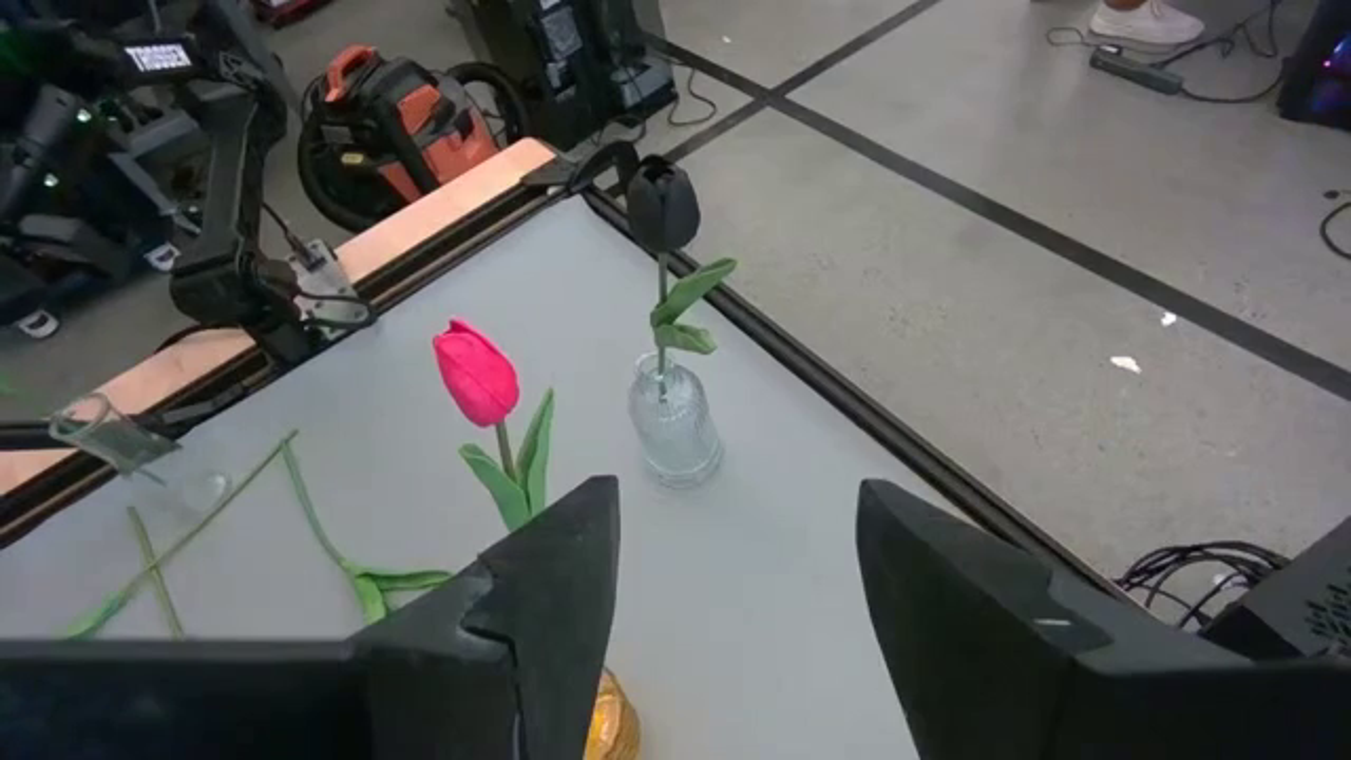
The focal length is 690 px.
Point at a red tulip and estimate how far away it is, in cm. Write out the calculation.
Position in the image: (476, 368)
Opposite edges: (435, 336), (510, 411)
Apparent size = sqrt((510 - 435)^2 + (411 - 336)^2) = 106 px
Real size ≈ 4.6 cm
Depth = focal length * real size / apparent size = 690 * 4.6 / 106 = 29.9 cm
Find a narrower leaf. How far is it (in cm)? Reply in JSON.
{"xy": [678, 336], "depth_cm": 40.1}
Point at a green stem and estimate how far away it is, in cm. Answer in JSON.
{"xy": [134, 516], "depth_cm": 65.8}
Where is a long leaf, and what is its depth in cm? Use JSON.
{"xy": [509, 497], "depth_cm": 30.5}
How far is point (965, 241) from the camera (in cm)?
183.7
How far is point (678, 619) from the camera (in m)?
0.503
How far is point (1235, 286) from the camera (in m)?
1.600
